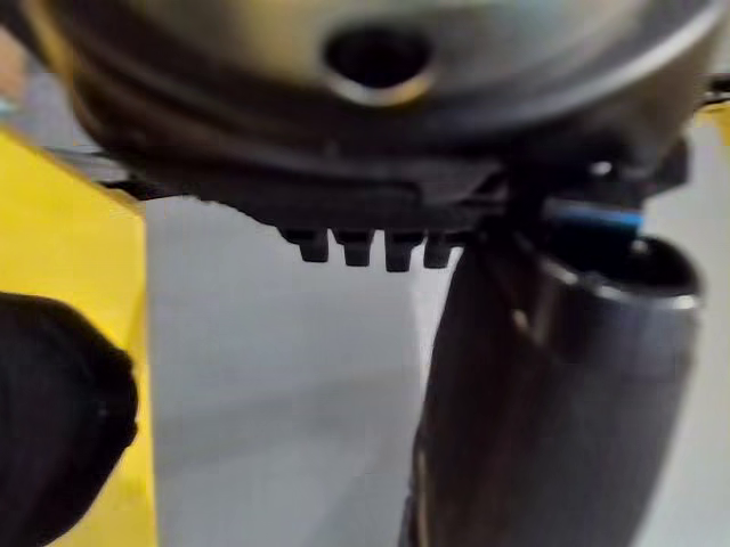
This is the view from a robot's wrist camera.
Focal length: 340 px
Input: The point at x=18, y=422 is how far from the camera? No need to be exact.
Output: 10 centimeters.
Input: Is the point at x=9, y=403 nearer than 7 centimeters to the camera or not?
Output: No.
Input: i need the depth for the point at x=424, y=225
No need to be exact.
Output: 6 centimeters.
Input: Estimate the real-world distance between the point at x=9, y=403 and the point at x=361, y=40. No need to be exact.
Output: 15 centimeters.
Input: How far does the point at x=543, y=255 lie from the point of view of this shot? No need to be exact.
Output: 5 centimeters.
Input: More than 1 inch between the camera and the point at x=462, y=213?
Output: Yes.
